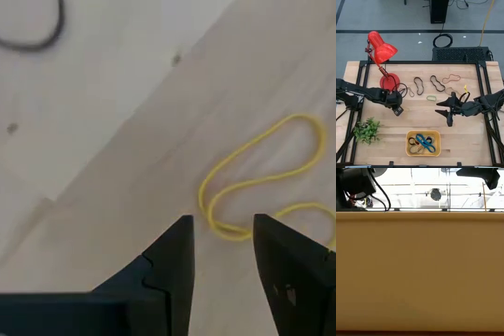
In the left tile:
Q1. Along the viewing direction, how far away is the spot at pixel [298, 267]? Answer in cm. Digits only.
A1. 6.7

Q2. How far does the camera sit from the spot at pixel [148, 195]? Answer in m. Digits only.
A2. 0.148

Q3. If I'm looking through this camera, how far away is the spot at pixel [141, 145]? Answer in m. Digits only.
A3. 0.148

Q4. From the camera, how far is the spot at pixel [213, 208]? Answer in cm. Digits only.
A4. 15.1

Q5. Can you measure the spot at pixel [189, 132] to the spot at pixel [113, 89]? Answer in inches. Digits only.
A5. 1.6

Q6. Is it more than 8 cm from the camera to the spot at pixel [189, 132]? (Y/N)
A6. Y

